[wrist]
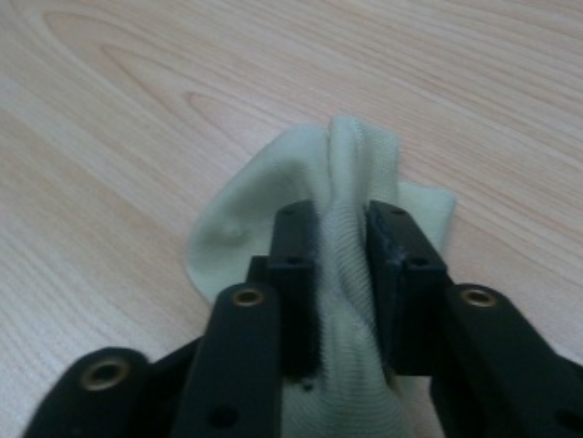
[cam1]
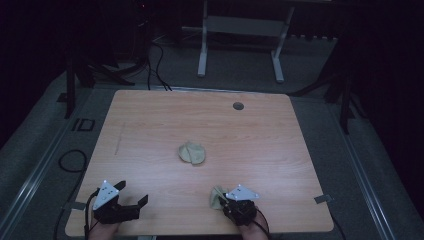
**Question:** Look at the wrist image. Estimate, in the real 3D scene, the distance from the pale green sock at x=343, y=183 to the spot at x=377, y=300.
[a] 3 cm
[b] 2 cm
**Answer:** [a]

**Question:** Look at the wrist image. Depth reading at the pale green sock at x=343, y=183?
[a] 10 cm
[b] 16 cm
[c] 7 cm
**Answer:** [a]

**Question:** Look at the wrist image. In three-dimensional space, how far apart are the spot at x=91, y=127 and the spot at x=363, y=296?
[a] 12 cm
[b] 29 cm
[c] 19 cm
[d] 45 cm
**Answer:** [a]

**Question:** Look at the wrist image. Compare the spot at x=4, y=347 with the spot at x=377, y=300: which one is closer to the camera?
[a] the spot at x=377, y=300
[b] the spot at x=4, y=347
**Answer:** [a]

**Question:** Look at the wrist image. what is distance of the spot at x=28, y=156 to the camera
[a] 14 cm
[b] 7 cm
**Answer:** [a]

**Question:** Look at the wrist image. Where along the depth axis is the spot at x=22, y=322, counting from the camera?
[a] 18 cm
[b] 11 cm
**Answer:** [b]

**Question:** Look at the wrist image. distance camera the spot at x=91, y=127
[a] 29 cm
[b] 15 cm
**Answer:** [b]

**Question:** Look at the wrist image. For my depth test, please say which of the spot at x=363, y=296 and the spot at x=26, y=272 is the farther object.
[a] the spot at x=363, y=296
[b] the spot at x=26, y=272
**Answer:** [b]

